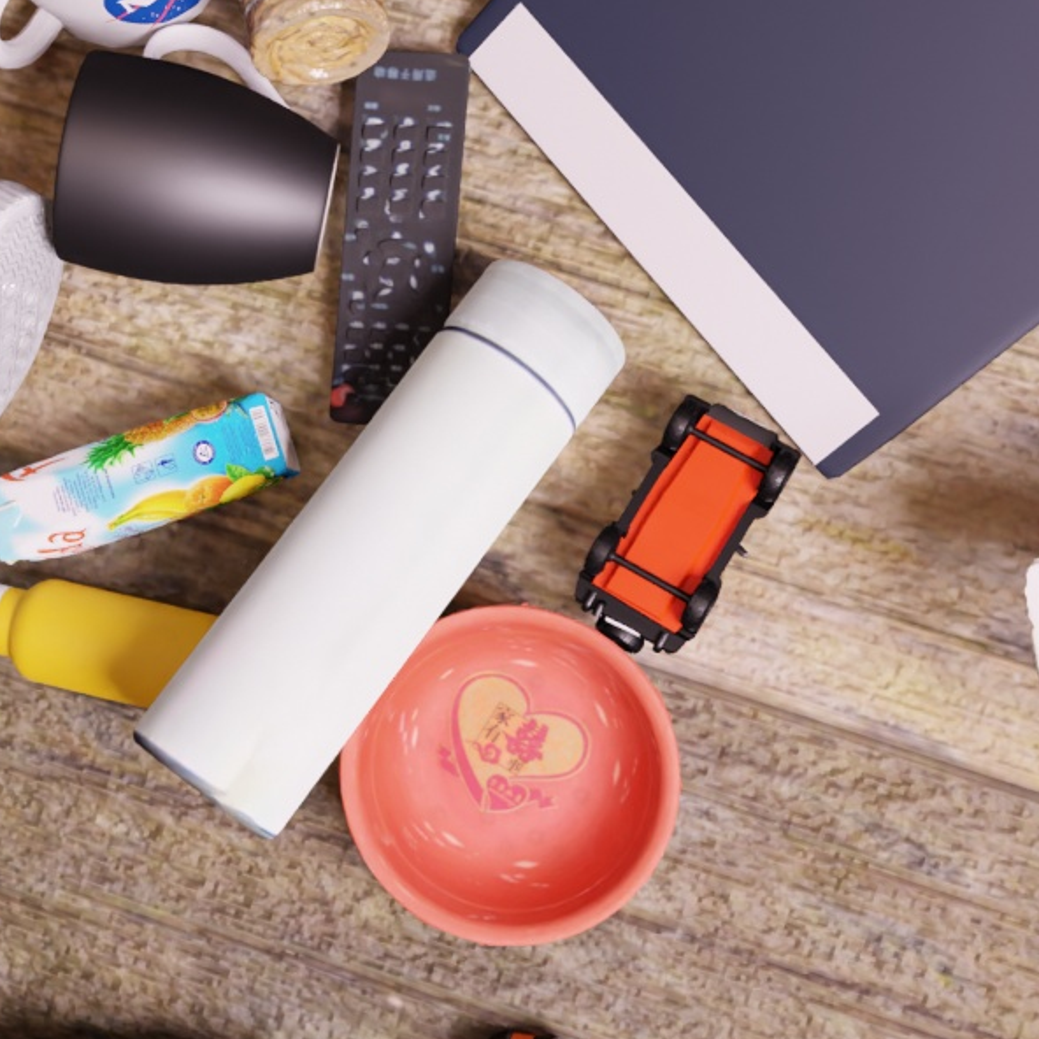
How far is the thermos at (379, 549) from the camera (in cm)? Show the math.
Edge pixels: (573, 290), (200, 790)
Real size across the view: about 23.4 cm
Apparent size = sqrt((573 - 200)^2 + (790 - 290)^2) = 624 px
Focal length: about 1610 px
Distance from the camera = focal length * real size / apparent size = 1610 * 23.4 / 624 = 60.4 cm
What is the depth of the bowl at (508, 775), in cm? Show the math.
Edge pixels: (338, 775), (680, 775)
Real size across the view: about 13.5 cm
Apparent size = 680 - 338 = 342 px
Distance from the camera = focal length * real size / apparent size = 1610 * 13.5 / 342 = 63.6 cm
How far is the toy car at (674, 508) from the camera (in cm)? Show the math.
Edge pixels: (746, 419), (613, 641)
Real size across the view: about 10.0 cm
Apparent size = sqrt((746 - 613)^2 + (641 - 419)^2) = 259 px
Distance from the camera = focal length * real size / apparent size = 1610 * 10.0 / 259 = 62.2 cm
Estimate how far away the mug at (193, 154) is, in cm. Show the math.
Edge pixels: (59, 154), (331, 201)
Real size across the view: about 11.0 cm
Apparent size = sqrt((331 - 59)^2 + (201 - 154)^2) = 276 px
Distance from the camera = focal length * real size / apparent size = 1610 * 11.0 / 276 = 64.2 cm
